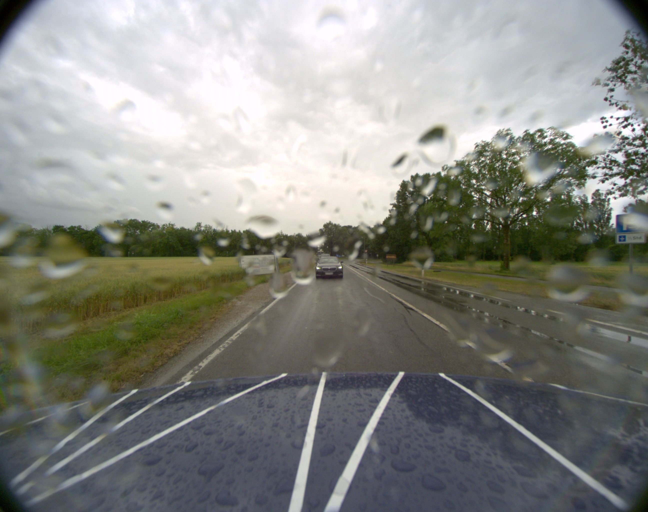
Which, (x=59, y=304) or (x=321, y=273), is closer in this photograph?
(x=59, y=304)

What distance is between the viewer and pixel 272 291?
11.4 m

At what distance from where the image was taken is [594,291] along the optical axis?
1071 cm

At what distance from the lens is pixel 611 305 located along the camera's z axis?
8095 millimetres

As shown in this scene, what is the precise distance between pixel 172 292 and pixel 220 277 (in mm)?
4468

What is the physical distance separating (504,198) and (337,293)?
20925 millimetres

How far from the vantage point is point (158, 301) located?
9.43 m

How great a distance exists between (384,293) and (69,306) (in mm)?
10013

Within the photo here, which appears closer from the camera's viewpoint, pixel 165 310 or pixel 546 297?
pixel 165 310

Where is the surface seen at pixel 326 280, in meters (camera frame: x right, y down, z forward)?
(0.07, 1.43, 14.91)

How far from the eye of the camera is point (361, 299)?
848 centimetres

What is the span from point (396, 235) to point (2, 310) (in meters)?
40.5

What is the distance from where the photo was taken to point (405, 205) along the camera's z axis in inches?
1444

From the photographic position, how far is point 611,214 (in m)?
7.29

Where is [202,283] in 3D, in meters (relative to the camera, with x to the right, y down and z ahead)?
(-6.77, 1.39, 12.57)

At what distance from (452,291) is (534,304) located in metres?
3.03

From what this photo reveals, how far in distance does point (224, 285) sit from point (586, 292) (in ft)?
61.8

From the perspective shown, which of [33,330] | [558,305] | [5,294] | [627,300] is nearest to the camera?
[33,330]

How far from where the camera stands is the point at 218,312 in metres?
6.97

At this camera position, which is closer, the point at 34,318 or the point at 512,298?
the point at 34,318

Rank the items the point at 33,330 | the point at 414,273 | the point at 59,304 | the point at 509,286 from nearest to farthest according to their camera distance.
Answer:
the point at 33,330 → the point at 59,304 → the point at 509,286 → the point at 414,273

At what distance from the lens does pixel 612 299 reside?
9.04 meters

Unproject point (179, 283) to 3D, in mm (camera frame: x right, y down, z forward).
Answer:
(-6851, 1189, 10671)
